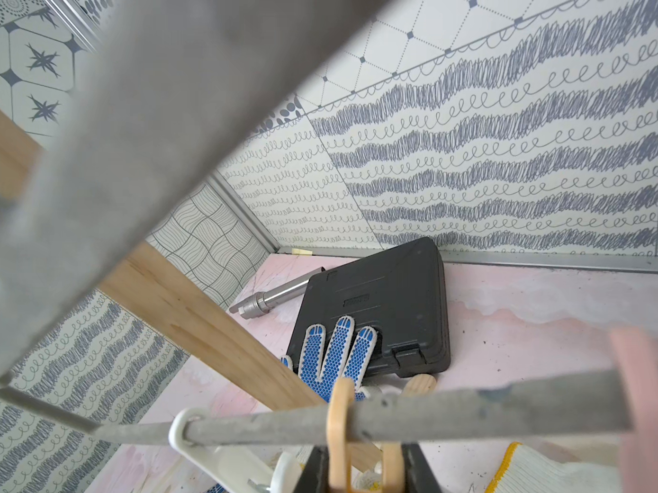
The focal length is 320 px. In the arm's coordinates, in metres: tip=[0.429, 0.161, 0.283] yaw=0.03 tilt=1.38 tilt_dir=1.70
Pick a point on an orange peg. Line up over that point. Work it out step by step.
Orange peg: pixel (335, 422)
Spot straight below the gripper: (362, 459)
Gap right in the image ≈ 0.008 m (measured parallel to the ground, though from here the point appears left of the landing spot)
Gap up in the image ≈ -0.005 m (measured parallel to the ground, though from here the point appears above the landing spot)
Image right, in the arm's axes = (cos(yaw), sin(yaw)) = (cos(0.03), sin(0.03)) = (1.000, 0.030)
Image up, in the arm's axes = (-sin(yaw), cos(yaw)) = (-0.030, 1.000)
Move = gap right * image right + gap up * image up = 0.008 * (1.000, 0.030) + (-0.005) * (-0.030, 1.000) = (0.008, -0.005) m
New position = tip + move = (0.429, 0.161) + (0.008, -0.005) = (0.437, 0.156) m
Length of the move = sqrt(0.008^2 + (-0.005)^2) = 0.009 m
Lined up before moving (within 0.02 m)? 0.009 < 0.02, so yes
